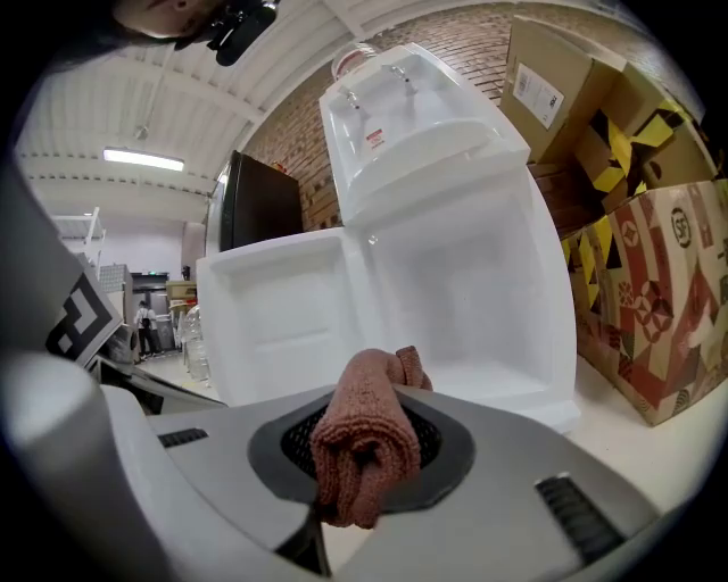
- sensor-to-spot at pixel column 263, row 390 distance: 10 in.
- farther from camera (the spot at pixel column 254, row 327 vs the spot at pixel column 444, row 192): The spot at pixel column 254, row 327.
- sensor-to-spot at pixel column 501, row 274 distance: 12 in.
- the spot at pixel column 424, row 337 or the spot at pixel column 331, row 147 in front: The spot at pixel column 331, row 147.
- direct distance the spot at pixel column 254, row 327–the spot at pixel column 501, row 274: 20 in.
- the spot at pixel column 449, row 279 observed depth: 15 in.
